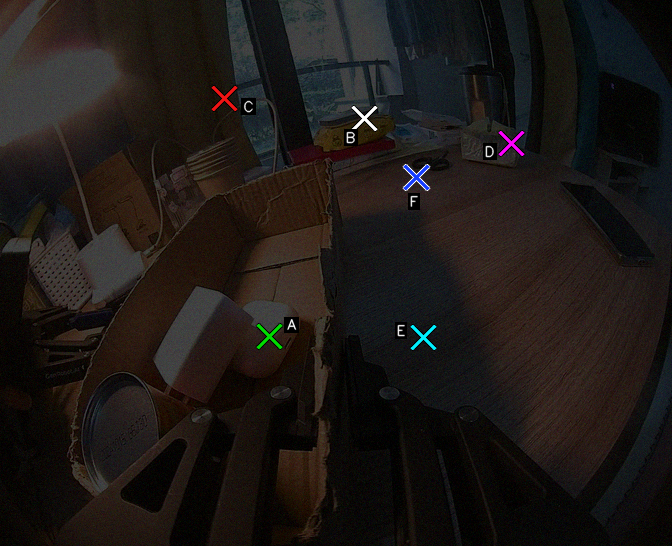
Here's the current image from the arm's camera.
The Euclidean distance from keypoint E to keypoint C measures 48.3 cm.
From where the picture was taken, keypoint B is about 38.0 cm away.
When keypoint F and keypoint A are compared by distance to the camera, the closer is keypoint A.
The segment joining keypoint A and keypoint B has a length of 39.5 cm.
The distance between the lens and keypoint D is 28.2 cm.
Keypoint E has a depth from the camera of 14.7 cm.
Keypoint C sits 35.6 cm from the camera.
